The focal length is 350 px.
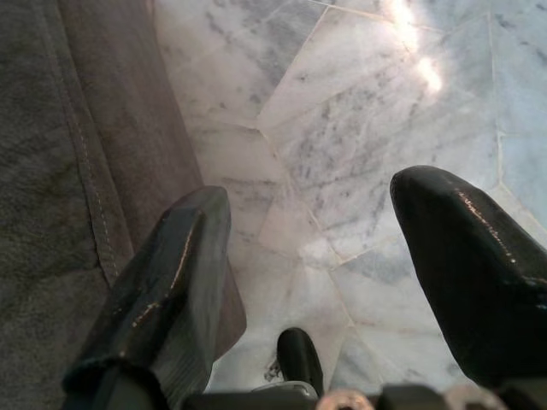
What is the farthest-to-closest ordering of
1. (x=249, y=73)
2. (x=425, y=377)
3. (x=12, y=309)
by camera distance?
(x=249, y=73), (x=425, y=377), (x=12, y=309)

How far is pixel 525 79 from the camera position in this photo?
0.659 meters

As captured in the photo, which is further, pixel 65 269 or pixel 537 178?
pixel 537 178

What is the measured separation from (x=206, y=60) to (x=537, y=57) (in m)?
0.686

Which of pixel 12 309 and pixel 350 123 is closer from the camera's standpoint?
pixel 12 309

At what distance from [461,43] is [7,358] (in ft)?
2.729

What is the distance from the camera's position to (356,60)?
73.0 cm

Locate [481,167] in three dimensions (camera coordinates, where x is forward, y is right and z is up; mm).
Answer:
(643, 391, 58)

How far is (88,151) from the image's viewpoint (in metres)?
0.213

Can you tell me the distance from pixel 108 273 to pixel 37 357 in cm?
4.8

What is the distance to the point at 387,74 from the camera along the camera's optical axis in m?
0.710

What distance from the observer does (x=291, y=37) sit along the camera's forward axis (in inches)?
30.44

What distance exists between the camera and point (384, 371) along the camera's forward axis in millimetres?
610

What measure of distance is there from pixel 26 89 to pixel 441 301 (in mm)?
234

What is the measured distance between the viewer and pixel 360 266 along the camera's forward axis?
649mm

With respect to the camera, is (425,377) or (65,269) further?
(425,377)

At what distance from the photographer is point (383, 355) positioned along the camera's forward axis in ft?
2.019

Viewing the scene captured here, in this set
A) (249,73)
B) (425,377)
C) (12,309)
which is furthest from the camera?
(249,73)

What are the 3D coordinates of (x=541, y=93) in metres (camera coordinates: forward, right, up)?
(0.649, 0.506, 0.198)

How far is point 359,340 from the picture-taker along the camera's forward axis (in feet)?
2.059

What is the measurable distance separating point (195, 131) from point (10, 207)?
2.078 ft

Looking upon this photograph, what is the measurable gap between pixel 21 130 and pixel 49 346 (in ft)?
0.379

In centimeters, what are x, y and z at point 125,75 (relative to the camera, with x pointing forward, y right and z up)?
(34.0, -14.6, 12.2)
